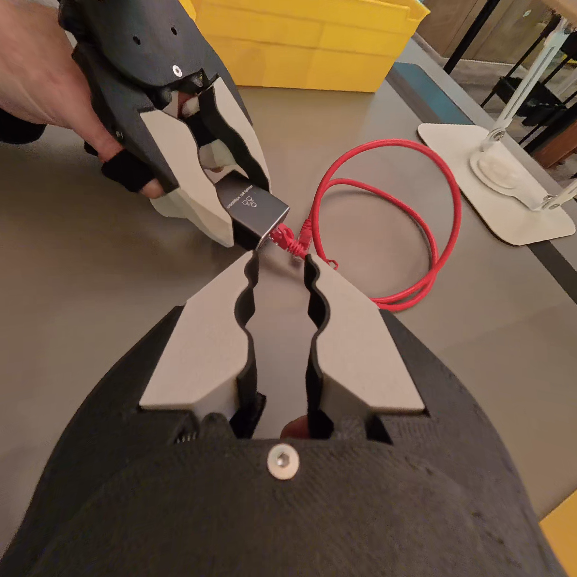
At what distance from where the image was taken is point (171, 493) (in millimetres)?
46

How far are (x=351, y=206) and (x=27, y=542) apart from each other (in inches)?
11.74

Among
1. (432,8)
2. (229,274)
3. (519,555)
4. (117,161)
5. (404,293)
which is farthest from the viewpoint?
(432,8)

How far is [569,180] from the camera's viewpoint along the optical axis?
6.711 ft

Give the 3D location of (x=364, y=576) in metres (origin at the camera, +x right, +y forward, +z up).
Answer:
(0.011, 0.039, -0.041)

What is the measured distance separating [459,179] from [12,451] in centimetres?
49.3

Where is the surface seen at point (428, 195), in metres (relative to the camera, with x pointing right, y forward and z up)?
(0.174, 0.329, 0.117)

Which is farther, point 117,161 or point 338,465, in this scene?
point 117,161

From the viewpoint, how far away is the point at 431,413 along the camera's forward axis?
64 mm

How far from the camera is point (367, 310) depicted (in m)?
0.09

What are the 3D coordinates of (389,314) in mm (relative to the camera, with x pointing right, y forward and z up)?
(35, 93, -9)

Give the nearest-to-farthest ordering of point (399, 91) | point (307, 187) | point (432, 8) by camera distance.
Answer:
point (307, 187), point (399, 91), point (432, 8)

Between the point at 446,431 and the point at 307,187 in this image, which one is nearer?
the point at 446,431

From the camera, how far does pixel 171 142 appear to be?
0.496 ft

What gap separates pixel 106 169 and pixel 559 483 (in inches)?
15.35

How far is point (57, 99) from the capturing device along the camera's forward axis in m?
0.14

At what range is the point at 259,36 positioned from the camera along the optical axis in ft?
0.94

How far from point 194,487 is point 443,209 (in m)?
0.37

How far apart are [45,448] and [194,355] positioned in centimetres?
14.2

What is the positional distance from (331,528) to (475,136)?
559 mm

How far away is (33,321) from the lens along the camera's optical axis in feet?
0.54

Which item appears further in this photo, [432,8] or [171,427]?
[432,8]

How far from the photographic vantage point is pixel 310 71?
0.35 m
